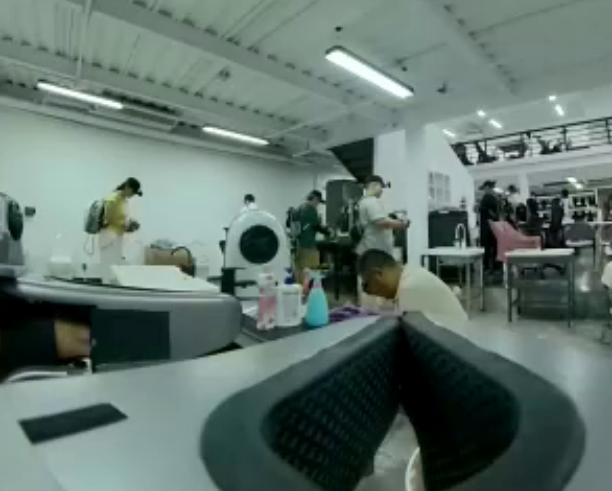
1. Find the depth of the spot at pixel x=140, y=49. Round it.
10 ft
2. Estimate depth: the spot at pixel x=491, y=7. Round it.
5 ft
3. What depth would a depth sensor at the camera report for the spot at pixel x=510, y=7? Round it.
5 ft
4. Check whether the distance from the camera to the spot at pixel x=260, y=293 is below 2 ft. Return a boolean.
false
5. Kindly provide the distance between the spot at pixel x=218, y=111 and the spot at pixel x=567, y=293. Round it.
16 ft
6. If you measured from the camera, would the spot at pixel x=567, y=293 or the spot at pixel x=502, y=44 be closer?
the spot at pixel x=502, y=44
